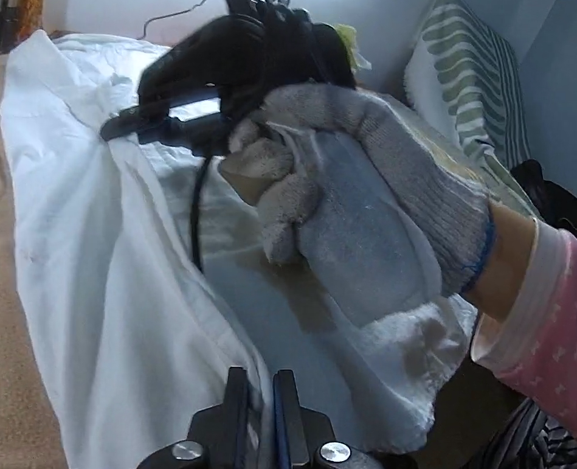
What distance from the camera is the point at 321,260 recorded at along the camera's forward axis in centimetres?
17.6

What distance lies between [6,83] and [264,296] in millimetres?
367

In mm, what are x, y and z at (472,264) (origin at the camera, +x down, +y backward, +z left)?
(12, -166, -89)

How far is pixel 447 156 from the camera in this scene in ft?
2.25

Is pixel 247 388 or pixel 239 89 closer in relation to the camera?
pixel 247 388

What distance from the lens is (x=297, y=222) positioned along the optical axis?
0.592ft

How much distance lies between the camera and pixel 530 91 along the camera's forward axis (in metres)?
1.18

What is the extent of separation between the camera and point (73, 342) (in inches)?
5.25

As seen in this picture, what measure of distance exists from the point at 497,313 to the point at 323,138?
126mm

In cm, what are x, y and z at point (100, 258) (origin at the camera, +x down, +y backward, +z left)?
(1.0, -16.9, 9.3)

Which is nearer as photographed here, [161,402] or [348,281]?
[161,402]

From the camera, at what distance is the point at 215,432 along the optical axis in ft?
0.27

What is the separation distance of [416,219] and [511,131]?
116.8 centimetres

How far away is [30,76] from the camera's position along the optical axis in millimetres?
301

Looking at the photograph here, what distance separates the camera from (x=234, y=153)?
0.20m

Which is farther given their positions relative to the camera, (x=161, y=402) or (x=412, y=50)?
(x=412, y=50)

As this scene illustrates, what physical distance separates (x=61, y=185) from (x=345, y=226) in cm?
16.8

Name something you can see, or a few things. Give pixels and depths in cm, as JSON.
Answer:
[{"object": "striped pillow", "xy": [463, 64], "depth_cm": 85.7}, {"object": "white garment", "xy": [106, 284], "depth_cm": 16.0}]
